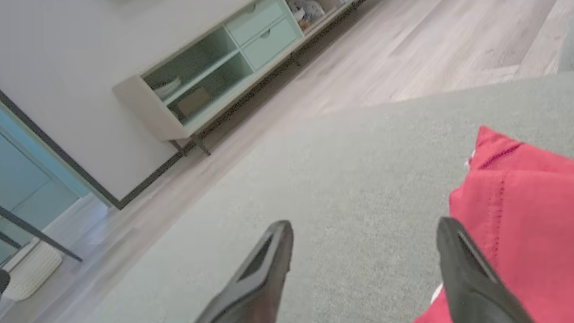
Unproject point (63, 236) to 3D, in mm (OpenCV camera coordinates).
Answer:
(-1365, 472, 2478)

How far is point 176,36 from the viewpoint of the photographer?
7.522 feet

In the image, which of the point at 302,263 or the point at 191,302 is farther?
the point at 191,302

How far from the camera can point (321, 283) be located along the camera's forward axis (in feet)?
0.770

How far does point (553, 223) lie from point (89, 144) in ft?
7.432

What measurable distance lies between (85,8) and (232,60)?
2.356 feet

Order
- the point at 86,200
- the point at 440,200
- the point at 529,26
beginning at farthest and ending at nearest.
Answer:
the point at 86,200 → the point at 529,26 → the point at 440,200

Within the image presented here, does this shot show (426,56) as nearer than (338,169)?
No

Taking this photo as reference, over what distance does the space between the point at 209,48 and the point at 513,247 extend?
226.3cm

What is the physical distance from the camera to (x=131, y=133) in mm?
2195

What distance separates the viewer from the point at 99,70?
2.096 meters

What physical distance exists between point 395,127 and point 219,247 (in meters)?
0.211

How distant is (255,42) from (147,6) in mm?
593

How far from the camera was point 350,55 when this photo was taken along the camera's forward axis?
211.2 centimetres

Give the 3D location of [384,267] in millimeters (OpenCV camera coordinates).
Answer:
(59, 65, 211)

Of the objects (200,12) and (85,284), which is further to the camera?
(200,12)

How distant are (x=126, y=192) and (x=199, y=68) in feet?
2.630

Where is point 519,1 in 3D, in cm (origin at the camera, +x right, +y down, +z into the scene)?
(94.9, -67.1, 140.1)

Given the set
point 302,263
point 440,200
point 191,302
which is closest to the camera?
point 440,200

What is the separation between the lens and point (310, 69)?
2.330 meters

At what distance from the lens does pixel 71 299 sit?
64.32 inches

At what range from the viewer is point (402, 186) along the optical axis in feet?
0.862

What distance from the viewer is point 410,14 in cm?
210.8
